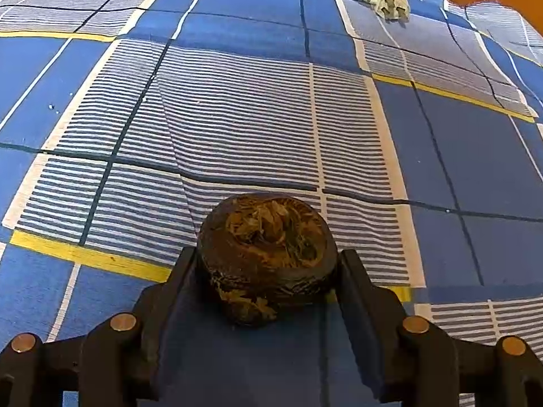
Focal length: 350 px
Operator: What does the dark wrinkled fruit measure across? Measure in centimeters.
Robot: 4.3 cm
Operator: The blue checked cloth or the dark wrinkled fruit: which one is nearer the camera?
Robot: the dark wrinkled fruit
